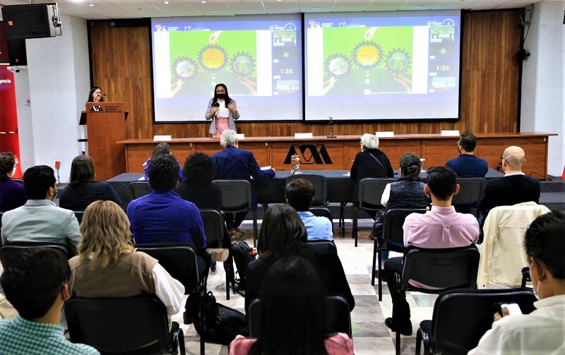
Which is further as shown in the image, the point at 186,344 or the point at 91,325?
the point at 186,344

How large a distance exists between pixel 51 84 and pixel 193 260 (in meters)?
7.55

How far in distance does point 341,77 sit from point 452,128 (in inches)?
89.2

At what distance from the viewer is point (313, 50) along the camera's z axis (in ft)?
31.6

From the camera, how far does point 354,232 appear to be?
589 centimetres

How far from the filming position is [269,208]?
2.23 meters

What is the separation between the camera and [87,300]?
2234mm

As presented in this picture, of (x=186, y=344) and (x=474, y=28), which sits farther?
(x=474, y=28)

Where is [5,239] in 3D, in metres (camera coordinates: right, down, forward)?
(-1.68, 0.38, 3.28)

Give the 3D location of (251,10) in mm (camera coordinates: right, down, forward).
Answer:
(-528, -2866, 9281)

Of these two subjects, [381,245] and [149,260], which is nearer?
[149,260]

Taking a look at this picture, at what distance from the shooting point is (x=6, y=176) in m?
4.38

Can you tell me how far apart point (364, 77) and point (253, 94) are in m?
2.04

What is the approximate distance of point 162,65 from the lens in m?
9.86

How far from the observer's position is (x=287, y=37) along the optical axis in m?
9.69

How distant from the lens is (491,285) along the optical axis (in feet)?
11.4

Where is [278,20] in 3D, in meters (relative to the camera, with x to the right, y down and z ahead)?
(-0.07, -2.80, 9.64)

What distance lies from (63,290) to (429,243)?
2.19 meters

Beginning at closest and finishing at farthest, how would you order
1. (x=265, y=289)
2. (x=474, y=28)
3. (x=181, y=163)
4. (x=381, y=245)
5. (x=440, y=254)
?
(x=265, y=289), (x=440, y=254), (x=381, y=245), (x=181, y=163), (x=474, y=28)

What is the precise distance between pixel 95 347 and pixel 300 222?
3.42 feet

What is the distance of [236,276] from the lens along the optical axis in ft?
16.1

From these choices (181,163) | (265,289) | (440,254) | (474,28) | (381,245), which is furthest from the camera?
(474,28)

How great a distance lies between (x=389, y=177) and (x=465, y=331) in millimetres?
3638
